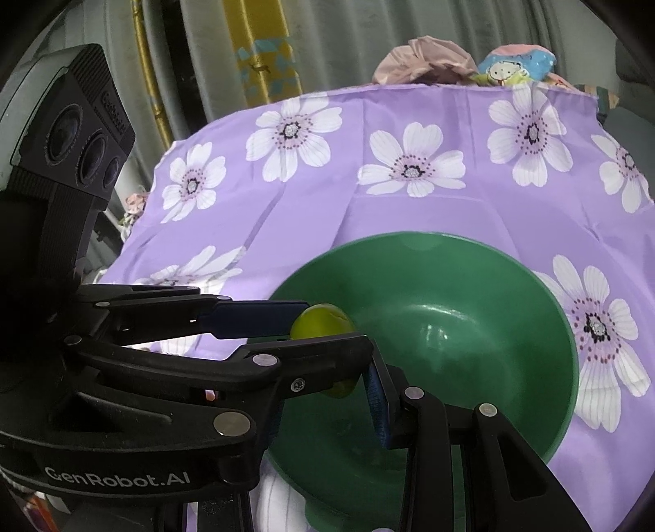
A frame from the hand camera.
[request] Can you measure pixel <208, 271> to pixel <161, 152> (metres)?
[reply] 1.152
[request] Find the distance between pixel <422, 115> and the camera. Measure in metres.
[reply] 0.433
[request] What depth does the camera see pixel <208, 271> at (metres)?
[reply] 0.353
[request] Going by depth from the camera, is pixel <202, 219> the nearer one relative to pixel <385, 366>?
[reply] No.
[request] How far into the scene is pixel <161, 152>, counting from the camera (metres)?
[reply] 0.997
